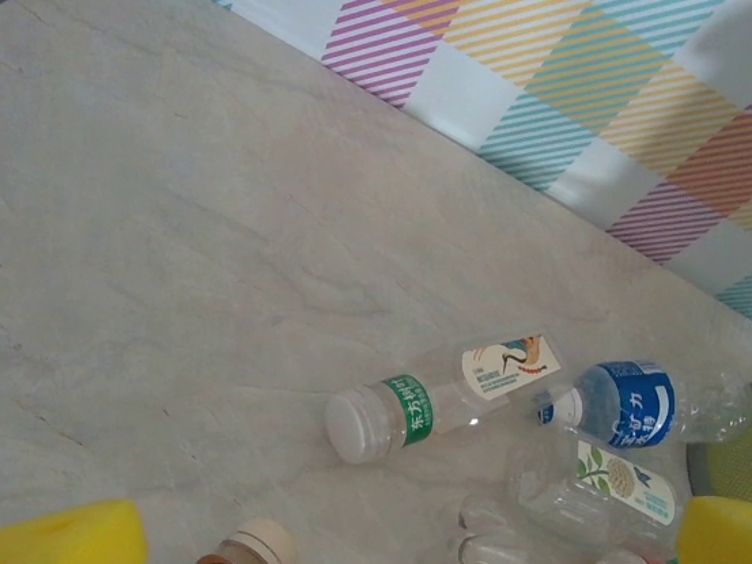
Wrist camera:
Operator: Horizontally in the image, is the blue-labelled bottle at column 631, row 405 on the left or the right of the green-labelled bottle at column 441, row 398?
Robot: Right
Operator: Is advancing the gripper 100 mm enough to take its fingertips past the blue-labelled bottle at column 631, row 405?
Robot: No
